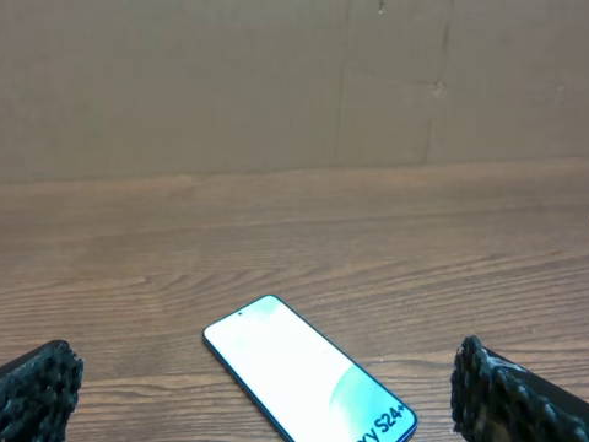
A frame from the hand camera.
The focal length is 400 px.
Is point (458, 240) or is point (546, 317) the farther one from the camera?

Point (458, 240)

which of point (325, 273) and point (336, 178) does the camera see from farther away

Point (336, 178)

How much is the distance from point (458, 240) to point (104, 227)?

0.414 m

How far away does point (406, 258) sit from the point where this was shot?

0.428 m

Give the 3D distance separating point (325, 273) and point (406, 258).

0.092 m

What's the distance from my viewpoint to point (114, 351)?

0.309 m

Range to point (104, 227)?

0.471 m

